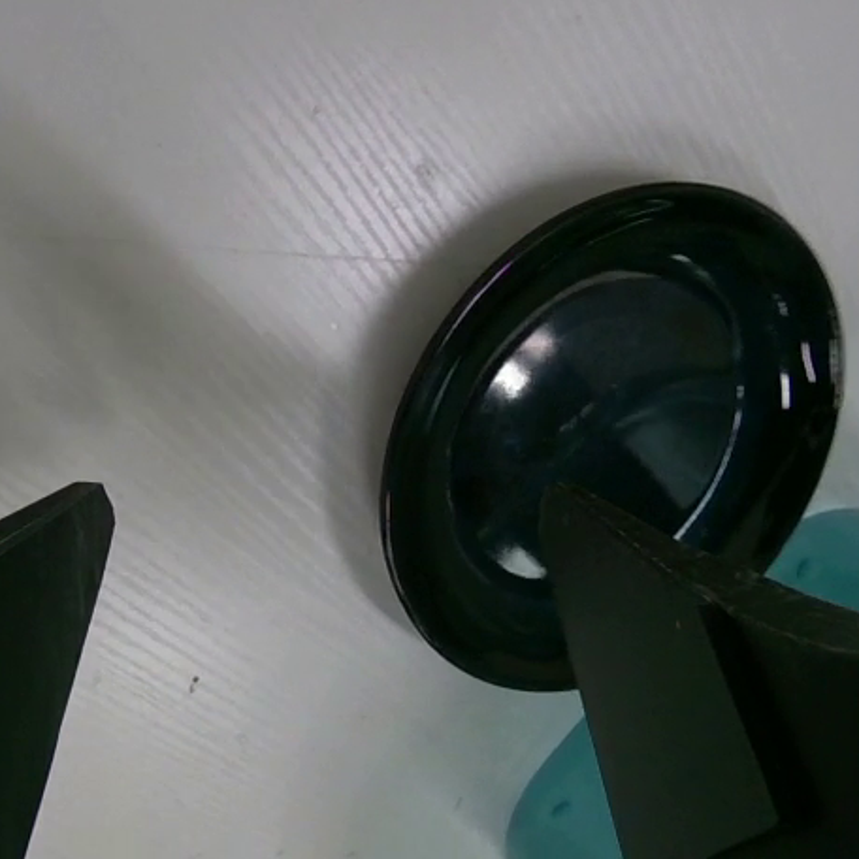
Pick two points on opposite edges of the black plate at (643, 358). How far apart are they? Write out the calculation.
Actual span ≈ 14.3 cm
Opposite edges: (388, 560), (827, 288)
Span in pixels = √((827 - 388)² + (560 - 288)²) = 516 px
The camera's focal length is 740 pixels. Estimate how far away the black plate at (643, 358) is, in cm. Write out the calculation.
Depth = focal length × actual span / span in pixels = 740 × 14.3 / 516 = 20.5 cm
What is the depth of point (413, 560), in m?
0.192
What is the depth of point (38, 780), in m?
0.118
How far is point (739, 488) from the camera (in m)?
0.227
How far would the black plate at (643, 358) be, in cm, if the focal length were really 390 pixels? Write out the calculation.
Depth = focal length × actual span / span in pixels = 390 × 14.3 / 516 = 10.8 cm
